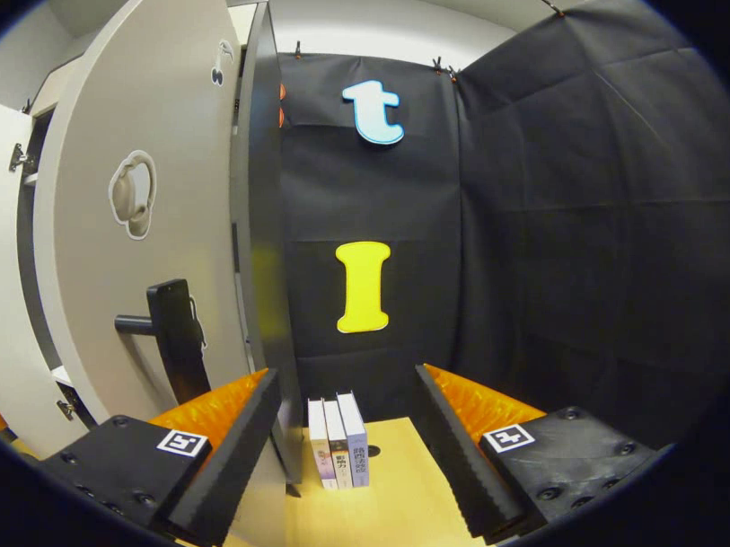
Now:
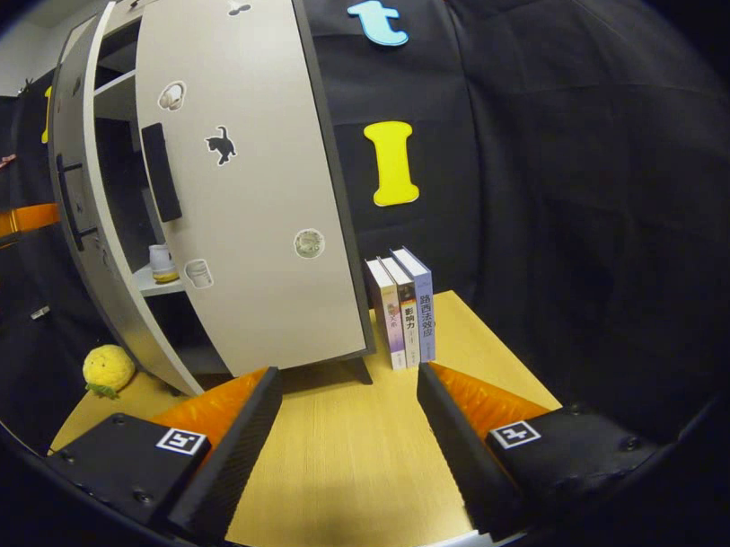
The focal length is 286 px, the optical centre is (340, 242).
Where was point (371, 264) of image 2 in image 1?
[312, 404]
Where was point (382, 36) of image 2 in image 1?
[374, 131]
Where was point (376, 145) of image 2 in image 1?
[347, 269]
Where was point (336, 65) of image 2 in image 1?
[319, 166]
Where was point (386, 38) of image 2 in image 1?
[379, 133]
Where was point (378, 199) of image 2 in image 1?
[342, 326]
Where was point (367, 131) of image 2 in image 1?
[340, 252]
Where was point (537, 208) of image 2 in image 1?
[515, 343]
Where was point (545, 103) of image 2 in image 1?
[545, 227]
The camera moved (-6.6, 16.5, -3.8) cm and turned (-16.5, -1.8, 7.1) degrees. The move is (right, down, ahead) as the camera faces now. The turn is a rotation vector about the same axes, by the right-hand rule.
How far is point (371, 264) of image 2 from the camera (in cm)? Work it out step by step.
Match in image 1: (312, 404)
Lens distortion: too large to triangulate
Depth by eye ≈ 58.9 cm
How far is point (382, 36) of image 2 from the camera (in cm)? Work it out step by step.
Match in image 1: (374, 131)
Lens distortion: too large to triangulate
Depth by eye ≈ 67.8 cm
